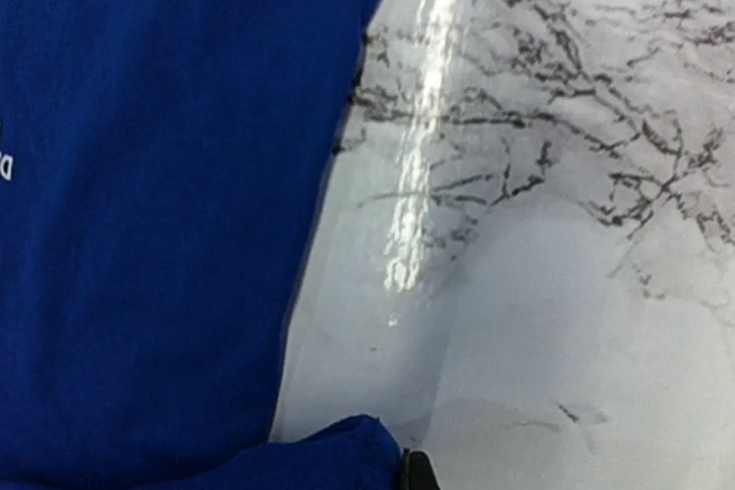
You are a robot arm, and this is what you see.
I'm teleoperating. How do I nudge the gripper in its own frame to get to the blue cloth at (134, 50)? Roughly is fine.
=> 62 millimetres left, 78 millimetres up, 65 millimetres forward
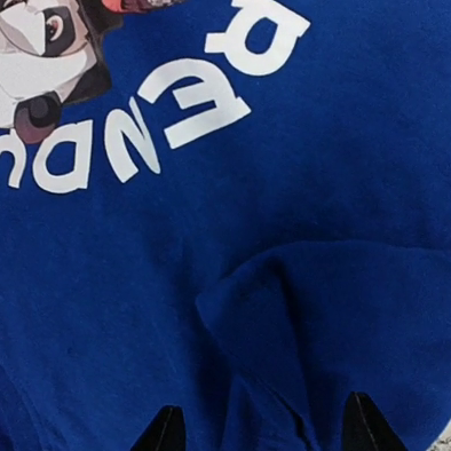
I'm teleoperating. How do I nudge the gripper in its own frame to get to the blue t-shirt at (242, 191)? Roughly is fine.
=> 3 millimetres left, 41 millimetres up, 59 millimetres forward
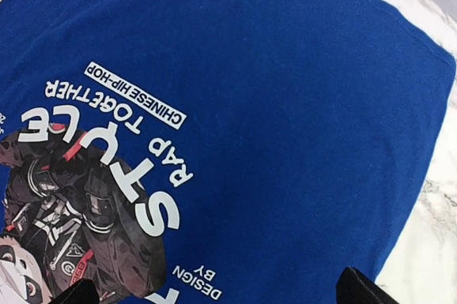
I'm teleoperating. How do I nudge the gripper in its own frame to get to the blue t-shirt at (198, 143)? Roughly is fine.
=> 8 millimetres left, 16 millimetres up, 110 millimetres forward
